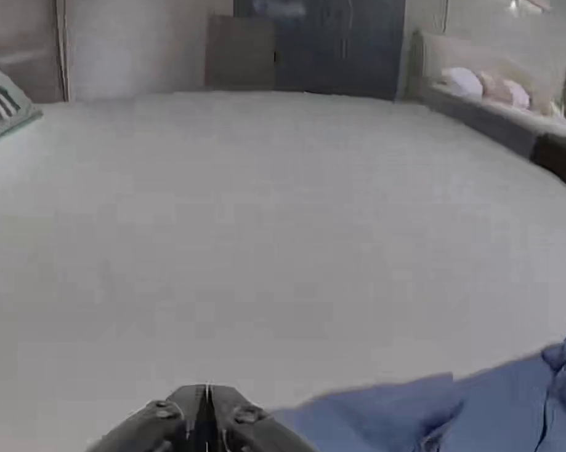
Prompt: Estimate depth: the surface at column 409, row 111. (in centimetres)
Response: ~120.3 centimetres.

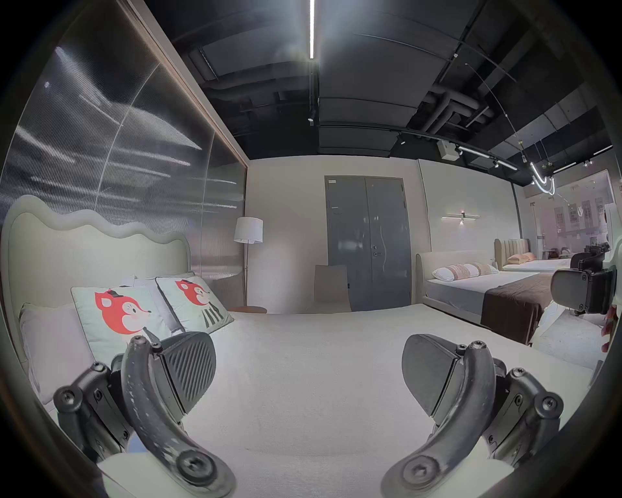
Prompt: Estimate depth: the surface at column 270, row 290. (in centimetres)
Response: ~281.6 centimetres.

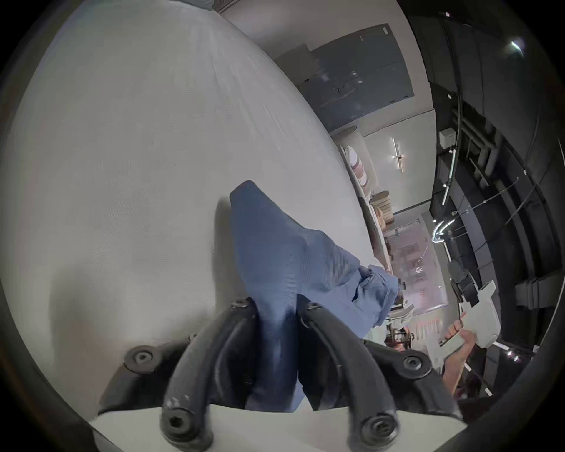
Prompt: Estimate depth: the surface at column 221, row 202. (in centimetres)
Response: ~13.7 centimetres.

